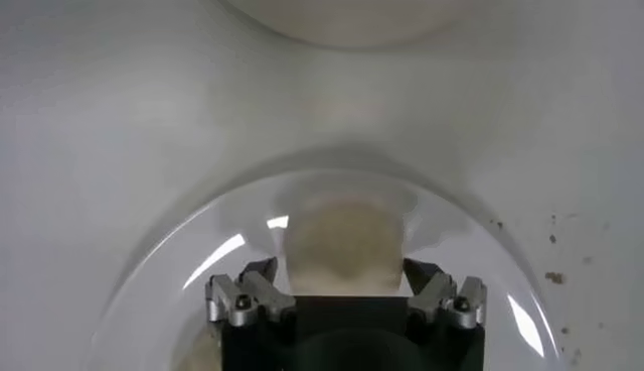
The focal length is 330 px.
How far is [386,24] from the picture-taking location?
0.254 meters

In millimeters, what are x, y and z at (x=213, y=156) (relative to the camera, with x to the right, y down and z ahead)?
(-85, -23, 251)

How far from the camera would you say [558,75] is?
0.274m

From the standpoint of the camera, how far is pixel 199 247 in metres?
0.229

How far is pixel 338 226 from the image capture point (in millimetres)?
237

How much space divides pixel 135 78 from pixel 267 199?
0.476ft

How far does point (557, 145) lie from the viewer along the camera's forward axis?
0.872 ft

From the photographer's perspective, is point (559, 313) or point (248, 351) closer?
point (248, 351)

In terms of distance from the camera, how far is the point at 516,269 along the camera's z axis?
24.3cm

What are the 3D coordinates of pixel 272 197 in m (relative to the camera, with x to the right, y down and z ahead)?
(-0.038, 0.007, 0.234)

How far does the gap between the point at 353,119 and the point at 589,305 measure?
0.230 m

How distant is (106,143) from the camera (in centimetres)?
24.9

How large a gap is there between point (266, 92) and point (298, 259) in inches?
5.17

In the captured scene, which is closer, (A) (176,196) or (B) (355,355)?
(B) (355,355)

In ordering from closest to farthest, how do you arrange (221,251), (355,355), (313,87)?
(355,355) → (221,251) → (313,87)

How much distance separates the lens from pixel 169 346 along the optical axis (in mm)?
226

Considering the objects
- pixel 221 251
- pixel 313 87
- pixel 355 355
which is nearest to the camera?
pixel 355 355

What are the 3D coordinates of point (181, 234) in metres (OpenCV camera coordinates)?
(-0.099, 0.032, 0.225)

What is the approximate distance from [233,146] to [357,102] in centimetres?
10.3

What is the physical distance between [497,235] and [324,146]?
150mm

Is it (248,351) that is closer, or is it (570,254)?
(248,351)

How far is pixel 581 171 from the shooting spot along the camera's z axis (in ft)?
0.865

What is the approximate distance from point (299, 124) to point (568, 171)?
21.9 cm
